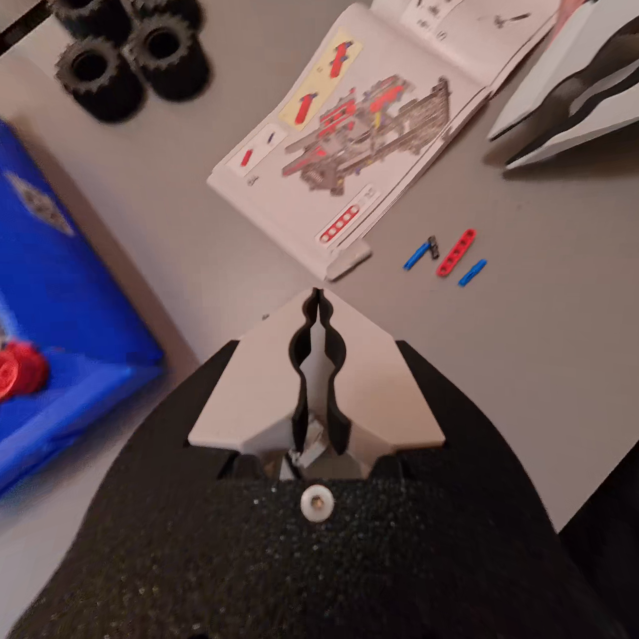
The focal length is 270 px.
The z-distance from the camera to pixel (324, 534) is 0.046 m.
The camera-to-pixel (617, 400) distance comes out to 0.175 m.
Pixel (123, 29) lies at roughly 0.234 m from the camera.
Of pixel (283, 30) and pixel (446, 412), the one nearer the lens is pixel (446, 412).
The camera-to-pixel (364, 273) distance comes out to 0.198 m.
